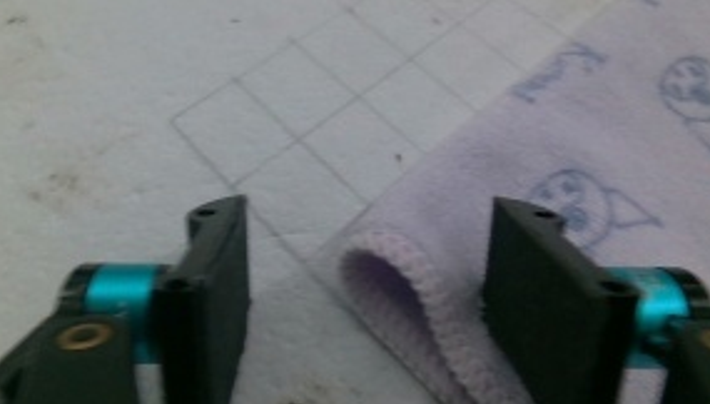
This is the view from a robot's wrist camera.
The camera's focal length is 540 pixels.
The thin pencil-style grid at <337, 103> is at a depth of 13.4 centimeters.
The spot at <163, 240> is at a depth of 11.0 centimeters.
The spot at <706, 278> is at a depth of 10.4 centimeters.
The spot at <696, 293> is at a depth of 7.9 centimeters.
